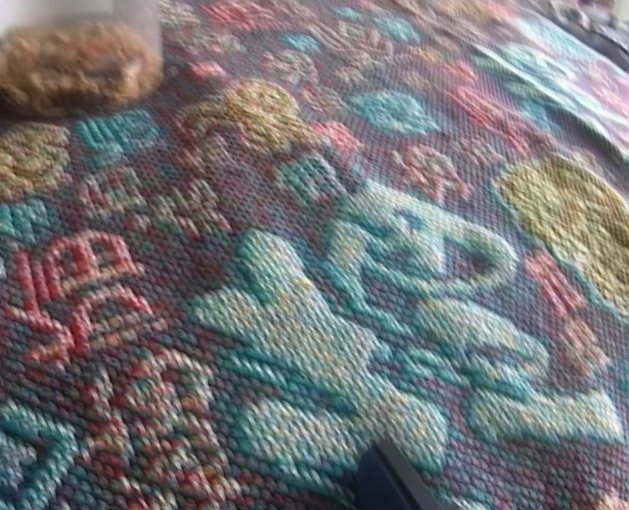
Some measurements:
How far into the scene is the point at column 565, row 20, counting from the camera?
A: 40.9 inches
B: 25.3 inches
B

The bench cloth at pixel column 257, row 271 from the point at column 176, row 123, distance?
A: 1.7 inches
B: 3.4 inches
B

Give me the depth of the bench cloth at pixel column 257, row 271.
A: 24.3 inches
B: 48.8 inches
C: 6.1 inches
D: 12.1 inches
C

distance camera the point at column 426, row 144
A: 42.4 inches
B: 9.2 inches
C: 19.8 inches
B

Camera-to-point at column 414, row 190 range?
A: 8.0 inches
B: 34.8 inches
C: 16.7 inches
A

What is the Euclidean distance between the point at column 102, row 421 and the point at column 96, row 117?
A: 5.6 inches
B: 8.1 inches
A

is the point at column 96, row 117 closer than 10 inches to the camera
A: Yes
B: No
A

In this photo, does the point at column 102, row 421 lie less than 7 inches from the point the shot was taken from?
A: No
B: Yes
B

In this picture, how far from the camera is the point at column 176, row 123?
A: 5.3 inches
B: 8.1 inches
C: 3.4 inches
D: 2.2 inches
B

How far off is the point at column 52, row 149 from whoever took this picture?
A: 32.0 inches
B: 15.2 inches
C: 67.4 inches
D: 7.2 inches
D

